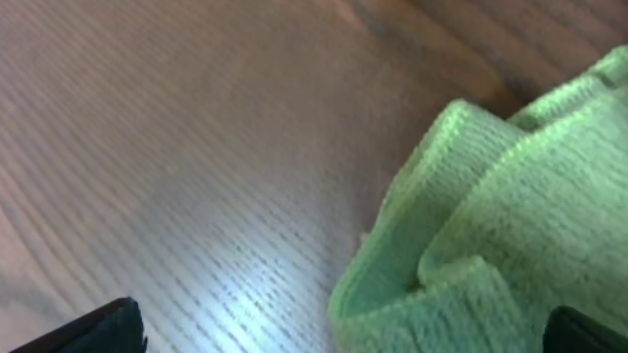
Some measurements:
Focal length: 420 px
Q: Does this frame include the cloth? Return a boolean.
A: True
